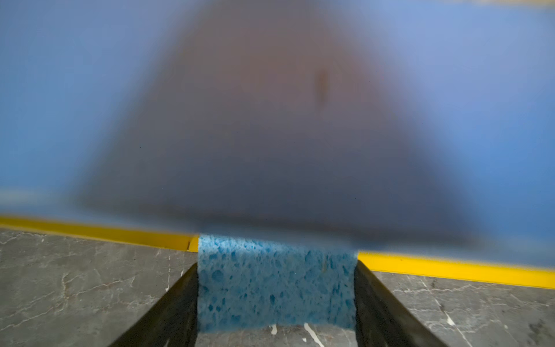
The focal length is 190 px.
At what distance from the camera does the light blue sponge near (276,285) appear?
8.6 cm
Could you figure out which of the spot at (98,328) and the spot at (258,295) is farther away?
the spot at (98,328)
How far from the camera would you say the spot at (82,265) is?
14.0 cm
How far back is the spot at (65,330) relative to the spot at (335,300), as seen by the camera?
3.9 cm
Please tell me the depth of the spot at (448,290) as seen from the camera.
13.6 cm
